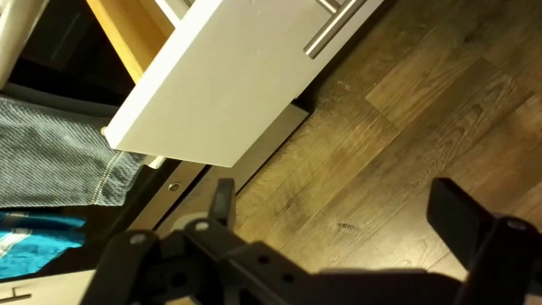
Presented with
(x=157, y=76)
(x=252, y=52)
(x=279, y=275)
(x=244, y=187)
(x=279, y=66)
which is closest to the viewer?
(x=279, y=275)

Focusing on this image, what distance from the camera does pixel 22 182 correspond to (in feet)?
1.94

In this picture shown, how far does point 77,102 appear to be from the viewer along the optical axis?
57.8 centimetres

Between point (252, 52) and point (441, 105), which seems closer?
point (252, 52)

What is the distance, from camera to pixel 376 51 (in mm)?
1076

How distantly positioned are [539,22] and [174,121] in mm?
937

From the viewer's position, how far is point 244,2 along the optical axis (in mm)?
244

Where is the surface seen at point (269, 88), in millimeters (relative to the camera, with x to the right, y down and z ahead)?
(-2, -59, 335)

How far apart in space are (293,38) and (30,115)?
0.43 m

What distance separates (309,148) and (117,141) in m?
0.92

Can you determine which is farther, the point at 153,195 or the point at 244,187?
the point at 244,187

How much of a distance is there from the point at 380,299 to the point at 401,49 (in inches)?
41.63

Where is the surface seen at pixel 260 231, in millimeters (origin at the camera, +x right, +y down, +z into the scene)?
(-36, 270, 1226)

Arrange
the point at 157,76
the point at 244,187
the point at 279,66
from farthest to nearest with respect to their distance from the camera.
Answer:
the point at 244,187, the point at 279,66, the point at 157,76

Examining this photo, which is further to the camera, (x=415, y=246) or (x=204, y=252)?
(x=415, y=246)

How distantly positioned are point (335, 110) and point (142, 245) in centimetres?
106.6

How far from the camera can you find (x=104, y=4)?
0.38 metres

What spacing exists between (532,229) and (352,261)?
96.6cm

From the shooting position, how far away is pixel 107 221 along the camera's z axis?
91.0cm

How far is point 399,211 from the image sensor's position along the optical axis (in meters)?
0.97

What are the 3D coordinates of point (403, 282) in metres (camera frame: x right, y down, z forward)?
(0.034, 0.034, 0.093)

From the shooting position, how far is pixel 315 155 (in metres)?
1.15

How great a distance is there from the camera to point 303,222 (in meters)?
1.14
